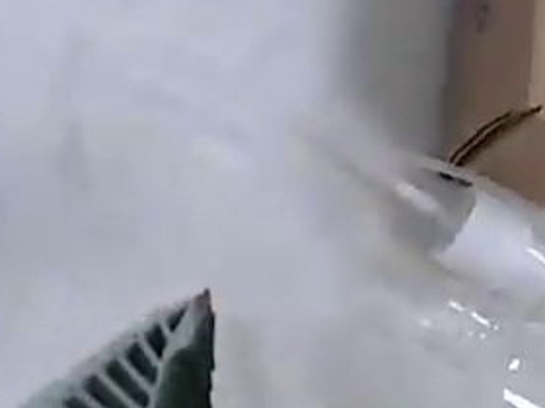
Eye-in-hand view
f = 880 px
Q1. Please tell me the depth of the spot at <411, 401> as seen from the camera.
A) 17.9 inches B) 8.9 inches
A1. B

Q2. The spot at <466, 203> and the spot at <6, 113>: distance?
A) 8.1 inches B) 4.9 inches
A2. B

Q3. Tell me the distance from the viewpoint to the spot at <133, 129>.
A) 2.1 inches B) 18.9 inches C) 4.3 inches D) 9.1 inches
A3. D

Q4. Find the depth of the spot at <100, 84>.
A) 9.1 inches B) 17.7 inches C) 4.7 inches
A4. A

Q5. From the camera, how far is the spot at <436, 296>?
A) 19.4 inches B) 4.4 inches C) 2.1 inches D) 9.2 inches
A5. D

